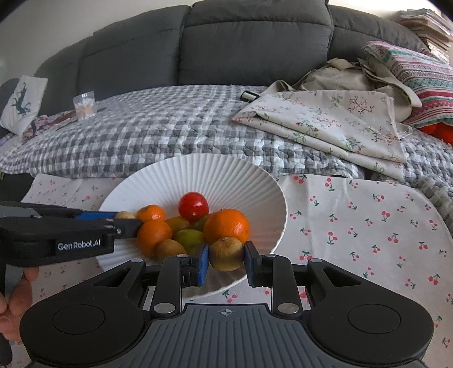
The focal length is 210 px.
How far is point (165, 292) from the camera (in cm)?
6.5
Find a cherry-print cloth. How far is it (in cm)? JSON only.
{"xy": [382, 231], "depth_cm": 20.2}
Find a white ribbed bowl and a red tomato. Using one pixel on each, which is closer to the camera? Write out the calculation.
White ribbed bowl: pixel (230, 182), depth: about 27.1 cm
Red tomato: pixel (192, 206), depth: about 22.7 cm
Comparison: 22.7 < 27.1
Answer: red tomato
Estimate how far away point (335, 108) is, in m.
0.375
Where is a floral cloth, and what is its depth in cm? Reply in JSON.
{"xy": [353, 125], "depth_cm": 33.6}
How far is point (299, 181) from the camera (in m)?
0.266
